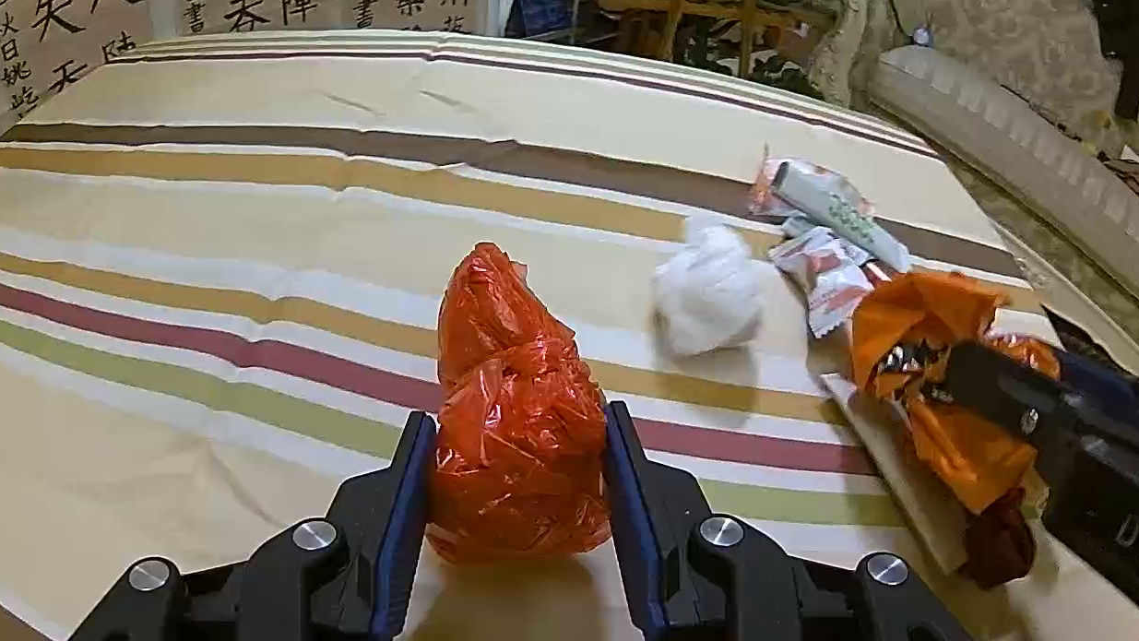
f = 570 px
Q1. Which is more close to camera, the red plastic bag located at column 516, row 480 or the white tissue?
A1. Going with the red plastic bag.

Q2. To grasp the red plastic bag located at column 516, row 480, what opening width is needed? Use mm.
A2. I'd say 33 millimeters.

